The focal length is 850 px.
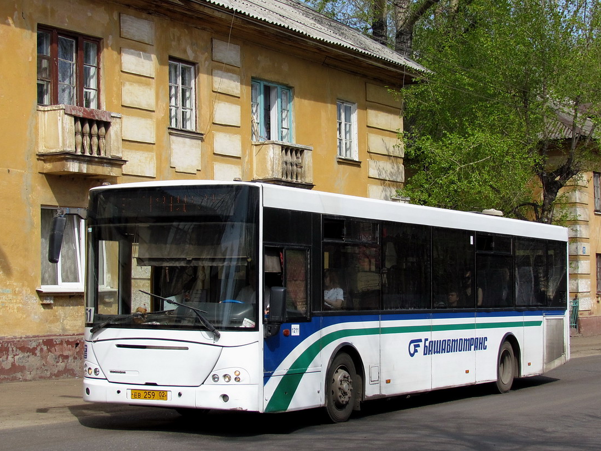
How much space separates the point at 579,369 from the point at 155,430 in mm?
12127

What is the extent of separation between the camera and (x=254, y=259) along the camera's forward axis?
360 inches

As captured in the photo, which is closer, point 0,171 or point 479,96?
point 0,171

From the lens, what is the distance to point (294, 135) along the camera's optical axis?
22.3m

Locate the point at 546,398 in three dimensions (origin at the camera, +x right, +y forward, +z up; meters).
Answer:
(3.87, 13.39, -2.73)

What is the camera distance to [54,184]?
16.2 m

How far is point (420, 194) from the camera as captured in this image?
23.6m

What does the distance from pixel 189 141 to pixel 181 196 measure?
10048mm

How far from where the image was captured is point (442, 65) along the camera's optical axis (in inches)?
984

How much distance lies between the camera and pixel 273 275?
370 inches

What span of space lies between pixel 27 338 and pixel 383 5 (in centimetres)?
2298

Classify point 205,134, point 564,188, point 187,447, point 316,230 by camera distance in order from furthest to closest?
point 564,188 → point 205,134 → point 316,230 → point 187,447

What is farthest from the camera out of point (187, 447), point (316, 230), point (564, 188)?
point (564, 188)

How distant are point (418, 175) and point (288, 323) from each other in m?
15.3

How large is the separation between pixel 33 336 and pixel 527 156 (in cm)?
1372

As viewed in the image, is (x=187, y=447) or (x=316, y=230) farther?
(x=316, y=230)

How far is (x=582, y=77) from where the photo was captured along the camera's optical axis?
75.3 feet

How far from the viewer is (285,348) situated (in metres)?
9.52

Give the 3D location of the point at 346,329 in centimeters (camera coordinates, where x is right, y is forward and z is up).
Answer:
(57, 1060, -129)

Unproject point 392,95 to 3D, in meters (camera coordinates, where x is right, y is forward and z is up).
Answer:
(2.79, 25.83, 3.94)

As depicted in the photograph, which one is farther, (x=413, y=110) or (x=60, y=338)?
(x=413, y=110)

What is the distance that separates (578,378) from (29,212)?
36.5 feet

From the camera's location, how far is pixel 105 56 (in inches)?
685
